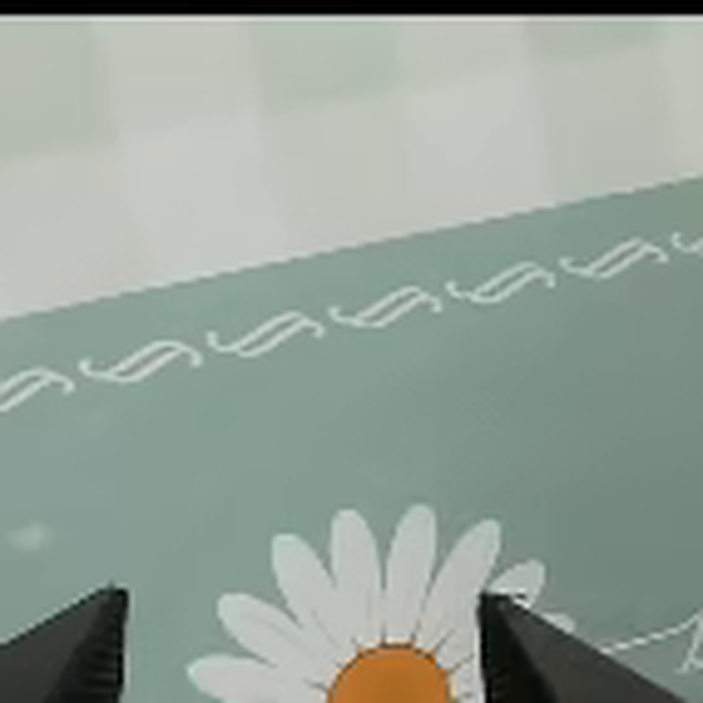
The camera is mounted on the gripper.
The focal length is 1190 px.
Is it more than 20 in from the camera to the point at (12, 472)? No
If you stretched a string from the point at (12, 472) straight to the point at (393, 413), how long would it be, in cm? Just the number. 10.5
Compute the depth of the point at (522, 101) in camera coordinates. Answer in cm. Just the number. 34.1
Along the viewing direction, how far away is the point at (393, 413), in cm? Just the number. 33.5
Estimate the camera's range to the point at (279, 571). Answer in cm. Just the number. 32.8
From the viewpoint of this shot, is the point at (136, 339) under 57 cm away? Yes
